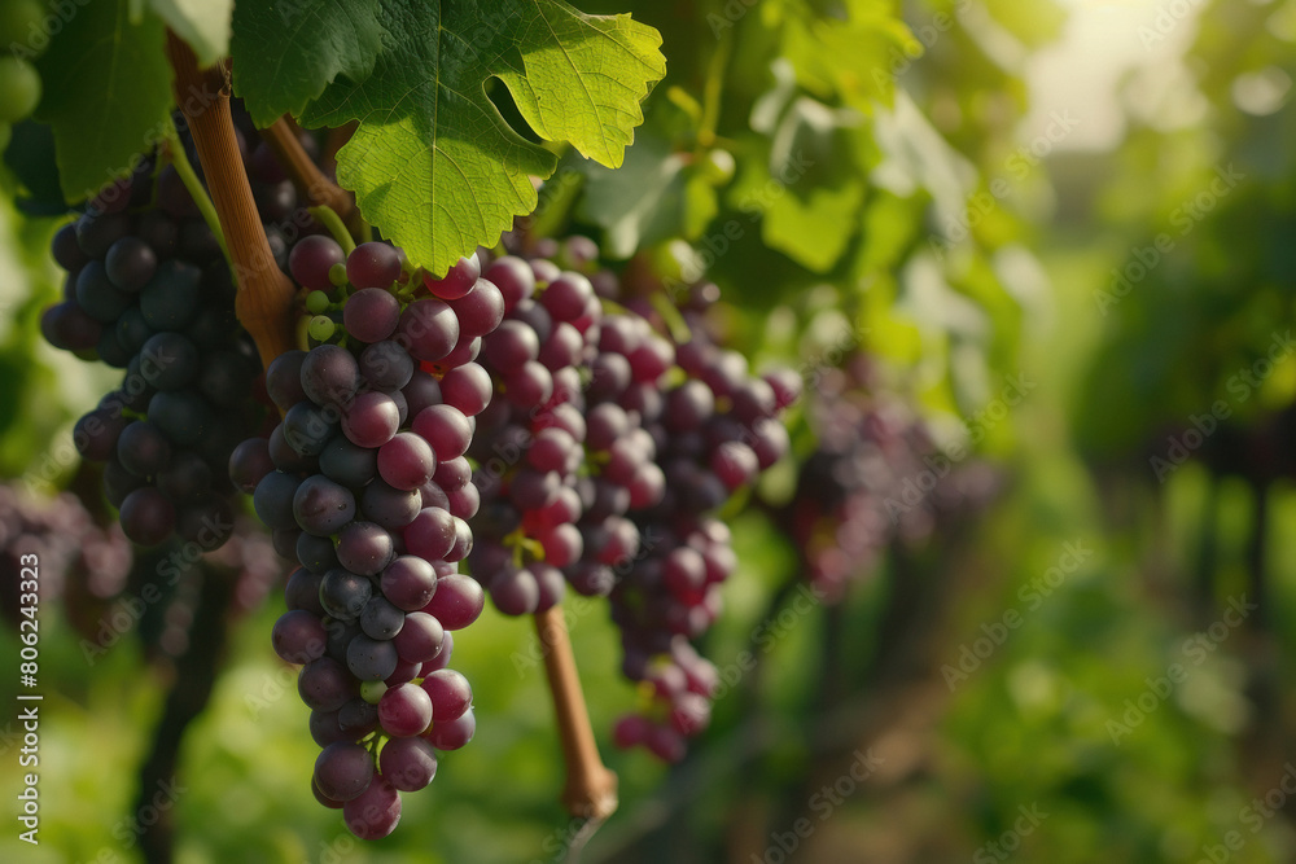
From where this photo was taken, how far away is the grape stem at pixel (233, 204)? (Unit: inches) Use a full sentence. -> From where the picture was taken, the grape stem at pixel (233, 204) is about 14 inches away.
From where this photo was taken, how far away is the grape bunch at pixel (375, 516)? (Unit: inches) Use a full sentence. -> From where the picture was taken, the grape bunch at pixel (375, 516) is about 14 inches away.
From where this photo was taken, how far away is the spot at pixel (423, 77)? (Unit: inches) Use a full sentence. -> From where the picture was taken, the spot at pixel (423, 77) is about 15 inches away.
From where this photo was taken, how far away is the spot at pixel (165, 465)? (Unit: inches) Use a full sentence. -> From where the picture was taken, the spot at pixel (165, 465) is about 16 inches away.
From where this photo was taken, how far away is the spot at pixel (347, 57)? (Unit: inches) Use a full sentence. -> From where the picture was taken, the spot at pixel (347, 57) is about 14 inches away.
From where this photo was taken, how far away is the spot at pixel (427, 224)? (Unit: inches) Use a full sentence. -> From where the picture was taken, the spot at pixel (427, 224) is about 14 inches away.
